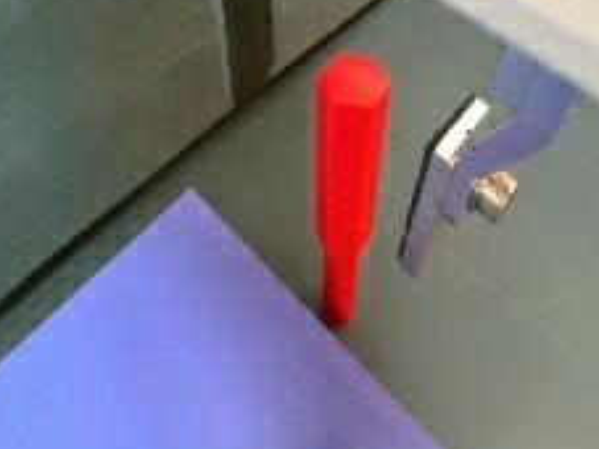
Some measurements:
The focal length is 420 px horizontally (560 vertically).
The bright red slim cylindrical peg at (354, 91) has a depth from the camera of 124 mm.
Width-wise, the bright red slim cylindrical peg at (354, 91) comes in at 21 mm.
